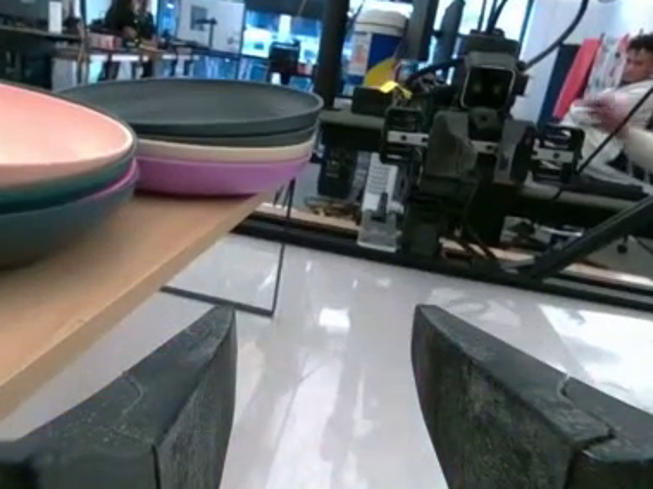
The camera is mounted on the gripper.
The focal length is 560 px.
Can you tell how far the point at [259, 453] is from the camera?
It's roughly 358 mm from the lens.
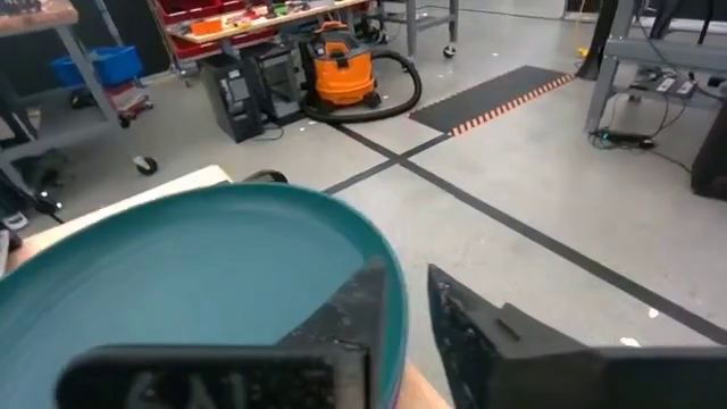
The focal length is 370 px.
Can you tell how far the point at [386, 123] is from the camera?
It's roughly 2066 mm from the lens.
